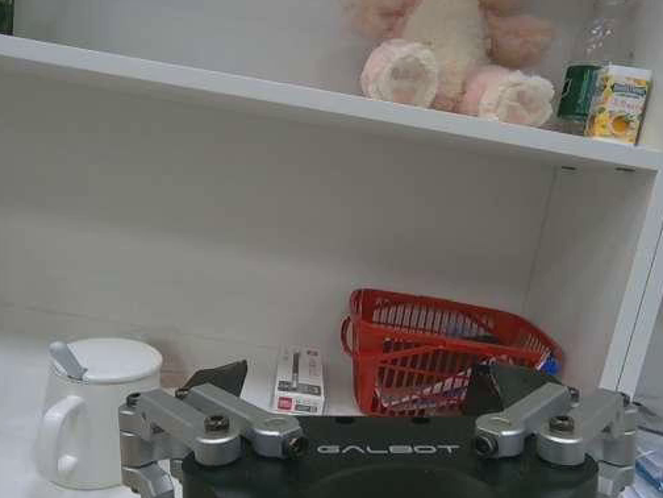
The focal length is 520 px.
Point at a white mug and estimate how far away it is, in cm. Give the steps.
Location: (78, 447)
Edges: (85, 489), (111, 338)
Size in pixels = √((111 - 85)² + (489 - 338)²) = 153 px
True size ≈ 12.1 cm
Distance = focal length · true size / size in pixels = 520 · 12.1 / 153 = 41.1 cm
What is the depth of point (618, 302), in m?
0.506
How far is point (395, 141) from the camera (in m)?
0.709
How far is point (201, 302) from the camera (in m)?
0.749
